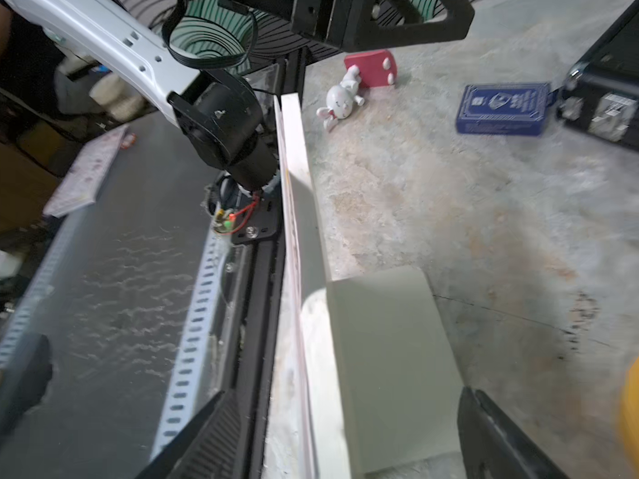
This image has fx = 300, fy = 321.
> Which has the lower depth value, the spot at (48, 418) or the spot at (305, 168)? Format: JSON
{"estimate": "spot at (305, 168)"}
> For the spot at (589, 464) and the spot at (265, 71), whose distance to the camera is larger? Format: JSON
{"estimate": "spot at (265, 71)"}
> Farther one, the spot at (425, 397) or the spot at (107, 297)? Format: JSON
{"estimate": "spot at (107, 297)"}
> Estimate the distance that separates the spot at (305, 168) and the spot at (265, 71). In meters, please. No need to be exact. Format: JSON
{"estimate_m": 0.54}
